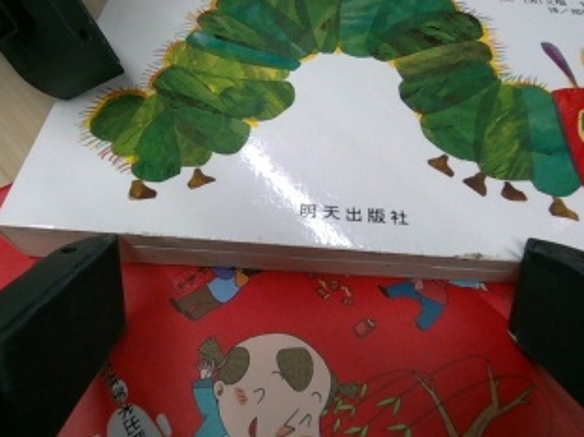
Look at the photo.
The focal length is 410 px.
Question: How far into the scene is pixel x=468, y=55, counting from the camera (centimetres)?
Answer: Approximately 11.5 cm.

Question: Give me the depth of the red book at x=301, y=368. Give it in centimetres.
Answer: Approximately 9.0 cm.

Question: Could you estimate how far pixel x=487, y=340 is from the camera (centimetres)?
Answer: Approximately 9.5 cm.

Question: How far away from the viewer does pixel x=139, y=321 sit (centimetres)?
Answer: Approximately 9.4 cm.

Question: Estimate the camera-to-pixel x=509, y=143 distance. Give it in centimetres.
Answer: Approximately 9.8 cm.

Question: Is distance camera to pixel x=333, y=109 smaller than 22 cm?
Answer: Yes.

